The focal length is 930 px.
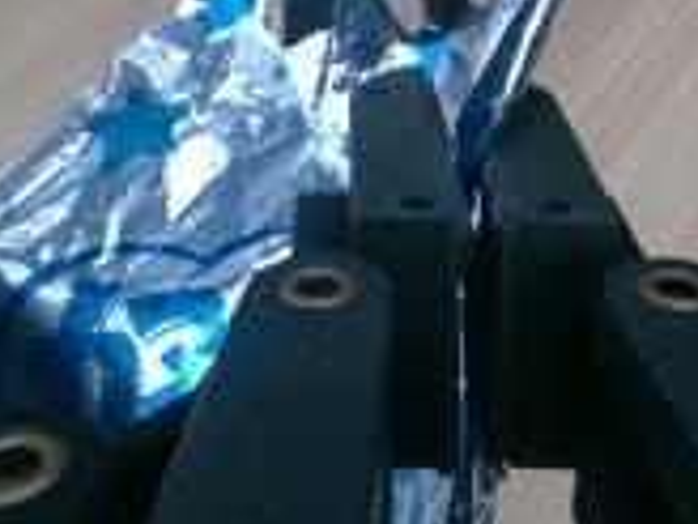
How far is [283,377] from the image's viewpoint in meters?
0.07

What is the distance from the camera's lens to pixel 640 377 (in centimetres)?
6.9

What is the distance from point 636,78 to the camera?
24.3 cm

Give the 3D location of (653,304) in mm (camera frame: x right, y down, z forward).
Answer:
(25, 3, 75)

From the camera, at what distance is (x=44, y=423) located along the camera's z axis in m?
0.07

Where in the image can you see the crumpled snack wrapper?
[334,100]

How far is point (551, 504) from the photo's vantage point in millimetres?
196

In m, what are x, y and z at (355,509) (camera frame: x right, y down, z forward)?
(0.000, 0.014, 0.056)

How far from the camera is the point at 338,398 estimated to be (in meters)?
0.07

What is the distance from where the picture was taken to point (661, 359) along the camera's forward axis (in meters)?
0.07

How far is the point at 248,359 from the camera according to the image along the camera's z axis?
6.9cm
